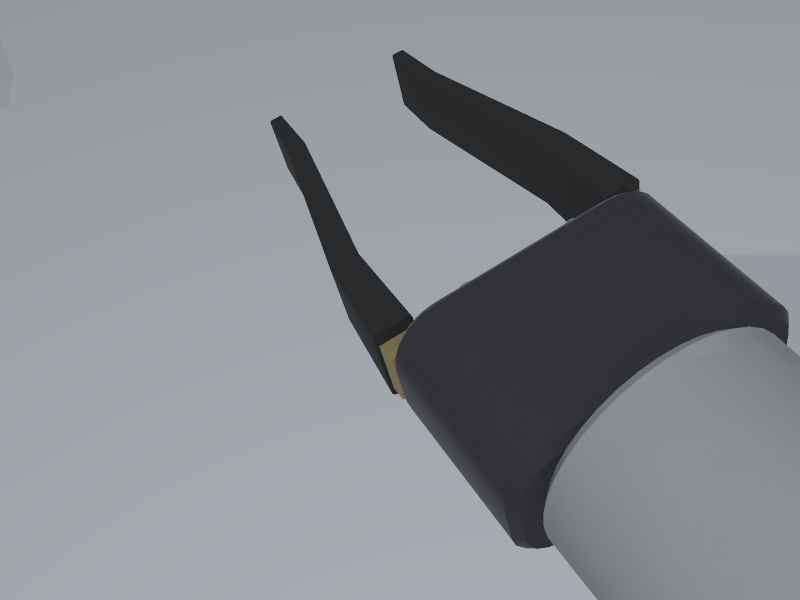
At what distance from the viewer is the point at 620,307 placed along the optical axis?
0.826 feet

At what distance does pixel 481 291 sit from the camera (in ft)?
0.863

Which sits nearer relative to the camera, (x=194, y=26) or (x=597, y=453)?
(x=597, y=453)

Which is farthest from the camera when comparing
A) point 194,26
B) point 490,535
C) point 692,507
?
point 194,26

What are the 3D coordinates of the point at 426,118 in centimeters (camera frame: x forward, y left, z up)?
(35.4, -0.9, 6.2)

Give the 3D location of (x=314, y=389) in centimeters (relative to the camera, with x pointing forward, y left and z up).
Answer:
(54.7, 4.5, -4.7)

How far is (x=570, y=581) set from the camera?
49.0 cm

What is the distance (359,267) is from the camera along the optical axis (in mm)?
290

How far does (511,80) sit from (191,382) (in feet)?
0.961

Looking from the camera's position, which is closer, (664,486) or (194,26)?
(664,486)

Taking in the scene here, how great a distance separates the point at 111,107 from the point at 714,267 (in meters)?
0.497

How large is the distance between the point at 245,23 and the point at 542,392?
0.529 metres

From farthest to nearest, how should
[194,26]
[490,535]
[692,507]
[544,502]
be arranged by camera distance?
1. [194,26]
2. [490,535]
3. [544,502]
4. [692,507]

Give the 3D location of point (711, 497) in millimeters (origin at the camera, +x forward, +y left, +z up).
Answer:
(206, -62, -39)

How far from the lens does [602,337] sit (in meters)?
0.247

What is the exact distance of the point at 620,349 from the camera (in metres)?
0.244

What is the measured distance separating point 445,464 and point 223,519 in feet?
0.372

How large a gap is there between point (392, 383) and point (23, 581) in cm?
28.7

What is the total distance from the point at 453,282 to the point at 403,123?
126mm

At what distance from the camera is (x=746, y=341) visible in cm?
22.9

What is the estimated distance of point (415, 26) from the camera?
706 mm

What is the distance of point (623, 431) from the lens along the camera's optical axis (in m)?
0.220

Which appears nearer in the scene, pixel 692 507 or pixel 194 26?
pixel 692 507
